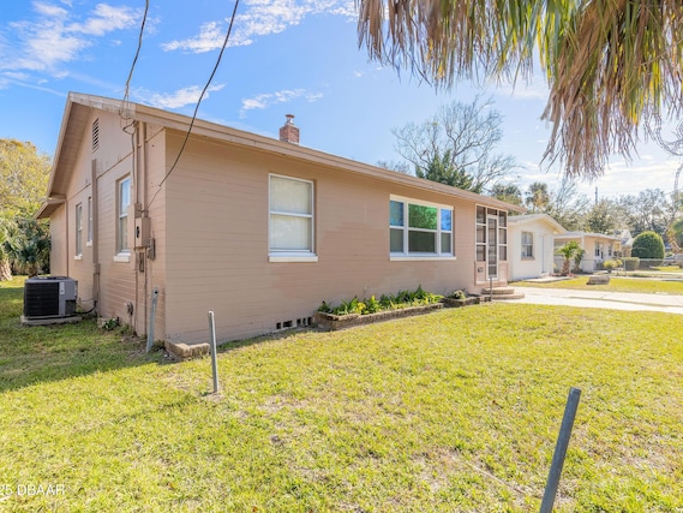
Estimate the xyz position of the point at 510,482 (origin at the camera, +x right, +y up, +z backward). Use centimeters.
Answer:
(111, -148, -226)

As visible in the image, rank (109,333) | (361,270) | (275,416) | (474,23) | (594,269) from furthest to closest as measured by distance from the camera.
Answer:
1. (594,269)
2. (361,270)
3. (109,333)
4. (275,416)
5. (474,23)

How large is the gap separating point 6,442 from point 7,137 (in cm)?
3242

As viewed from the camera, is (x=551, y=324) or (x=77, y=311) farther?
(x=77, y=311)

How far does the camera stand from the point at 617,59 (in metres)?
1.59

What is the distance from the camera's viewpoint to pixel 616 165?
6.30ft

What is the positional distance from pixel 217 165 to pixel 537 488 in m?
5.57

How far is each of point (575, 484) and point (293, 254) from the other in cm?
527

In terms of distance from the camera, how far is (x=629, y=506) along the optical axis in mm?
2020

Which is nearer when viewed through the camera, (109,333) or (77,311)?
(109,333)

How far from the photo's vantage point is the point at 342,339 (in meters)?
5.86

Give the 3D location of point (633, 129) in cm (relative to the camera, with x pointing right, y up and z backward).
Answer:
(150, 65, -176)

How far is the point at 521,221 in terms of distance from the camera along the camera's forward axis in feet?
55.5

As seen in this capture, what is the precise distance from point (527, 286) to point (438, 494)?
1457 centimetres

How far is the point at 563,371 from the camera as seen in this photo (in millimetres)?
4235

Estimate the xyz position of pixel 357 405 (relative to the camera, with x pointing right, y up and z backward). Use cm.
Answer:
(15, -144, -340)

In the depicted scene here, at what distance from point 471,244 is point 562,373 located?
24.1 feet

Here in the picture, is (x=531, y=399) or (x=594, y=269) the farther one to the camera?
(x=594, y=269)

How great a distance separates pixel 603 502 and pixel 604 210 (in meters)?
45.3

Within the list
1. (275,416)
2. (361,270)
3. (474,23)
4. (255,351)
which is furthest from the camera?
(361,270)

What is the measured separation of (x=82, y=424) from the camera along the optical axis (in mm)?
3055

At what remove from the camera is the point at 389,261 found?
8606mm

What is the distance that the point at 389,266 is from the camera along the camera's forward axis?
8.61 m
